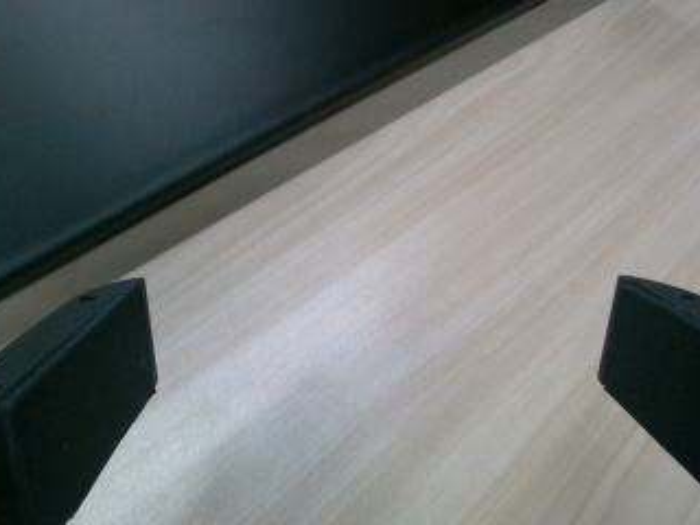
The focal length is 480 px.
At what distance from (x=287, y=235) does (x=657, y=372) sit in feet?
0.416

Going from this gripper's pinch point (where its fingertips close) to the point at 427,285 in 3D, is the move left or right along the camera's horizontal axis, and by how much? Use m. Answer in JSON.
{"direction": "right", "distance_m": 0.023}

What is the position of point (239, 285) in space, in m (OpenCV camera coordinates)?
(-0.039, 0.008, 0.165)

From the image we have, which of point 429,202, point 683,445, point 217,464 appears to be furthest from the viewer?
point 429,202

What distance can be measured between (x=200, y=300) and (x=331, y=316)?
4.5cm

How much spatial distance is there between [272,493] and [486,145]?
169mm

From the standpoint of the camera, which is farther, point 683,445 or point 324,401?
point 324,401

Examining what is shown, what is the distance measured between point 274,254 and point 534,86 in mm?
168

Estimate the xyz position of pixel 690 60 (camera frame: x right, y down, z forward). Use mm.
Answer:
(194, -116, 278)

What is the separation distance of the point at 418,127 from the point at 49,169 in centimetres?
15.5

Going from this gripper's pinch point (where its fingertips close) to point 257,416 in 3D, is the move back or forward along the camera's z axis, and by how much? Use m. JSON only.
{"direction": "forward", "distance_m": 0.029}

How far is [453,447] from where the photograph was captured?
14.5 cm

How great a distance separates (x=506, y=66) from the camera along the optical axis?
0.835 feet

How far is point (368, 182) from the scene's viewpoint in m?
0.198

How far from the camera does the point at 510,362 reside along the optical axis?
162mm

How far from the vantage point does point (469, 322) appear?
0.553 feet

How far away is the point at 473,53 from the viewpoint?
0.257m

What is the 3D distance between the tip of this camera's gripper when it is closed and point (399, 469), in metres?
0.060

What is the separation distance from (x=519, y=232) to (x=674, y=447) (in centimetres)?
12.3

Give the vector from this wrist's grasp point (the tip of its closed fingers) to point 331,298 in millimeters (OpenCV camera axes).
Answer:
(-12, 5, 53)

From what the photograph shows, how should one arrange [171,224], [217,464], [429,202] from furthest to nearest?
[429,202] > [171,224] > [217,464]

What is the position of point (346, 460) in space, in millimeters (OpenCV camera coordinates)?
(-1, 58, 139)

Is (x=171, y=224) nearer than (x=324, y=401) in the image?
No

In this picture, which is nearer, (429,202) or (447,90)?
(429,202)

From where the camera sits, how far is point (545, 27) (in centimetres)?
28.0

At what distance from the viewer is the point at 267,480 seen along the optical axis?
13.4cm

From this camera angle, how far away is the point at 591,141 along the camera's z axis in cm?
22.9
